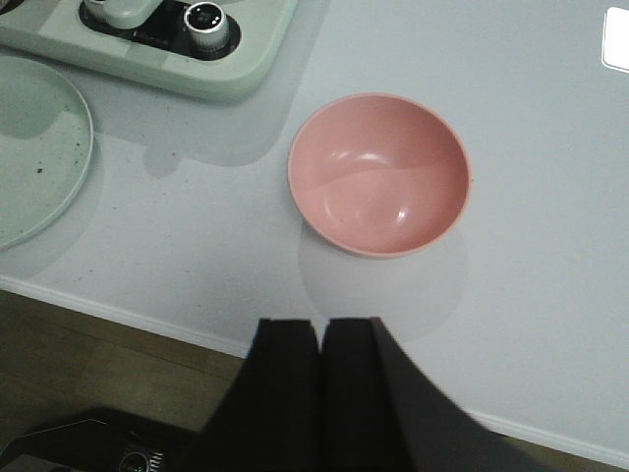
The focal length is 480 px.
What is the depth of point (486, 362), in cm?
36.2
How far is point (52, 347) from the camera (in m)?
1.080
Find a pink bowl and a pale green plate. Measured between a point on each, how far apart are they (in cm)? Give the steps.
Pink bowl: at (378, 169), depth ≈ 40.6 cm
Pale green plate: at (46, 132), depth ≈ 41.6 cm
Difference across the image ≈ 28.4 cm
Depth difference = 41.6 - 40.6 = 1.0 cm
Total distance = √(difference across the image² + depth difference²) = √(28.4² + 1.0²) = 28.4 cm
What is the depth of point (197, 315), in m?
0.368
